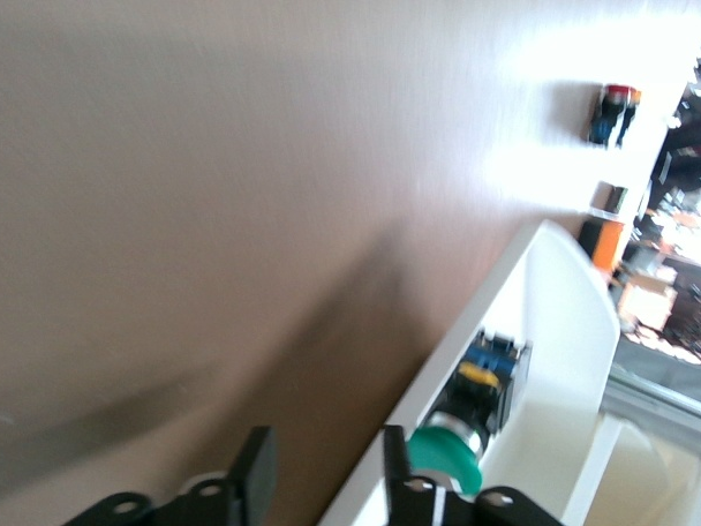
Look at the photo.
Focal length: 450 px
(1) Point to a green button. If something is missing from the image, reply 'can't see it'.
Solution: (446, 449)
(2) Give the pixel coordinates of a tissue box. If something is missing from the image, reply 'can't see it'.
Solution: can't see it
